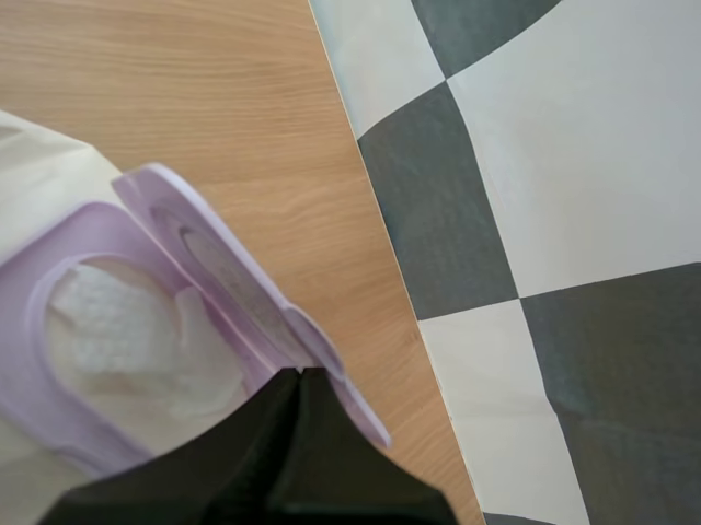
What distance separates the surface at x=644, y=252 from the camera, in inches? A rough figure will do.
8 inches
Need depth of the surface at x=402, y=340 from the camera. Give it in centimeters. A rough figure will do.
32 centimeters
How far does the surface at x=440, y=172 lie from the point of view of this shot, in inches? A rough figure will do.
12 inches
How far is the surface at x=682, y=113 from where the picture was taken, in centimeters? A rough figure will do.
18 centimeters
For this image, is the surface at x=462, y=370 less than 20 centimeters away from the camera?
nope
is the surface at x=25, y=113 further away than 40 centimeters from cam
nope
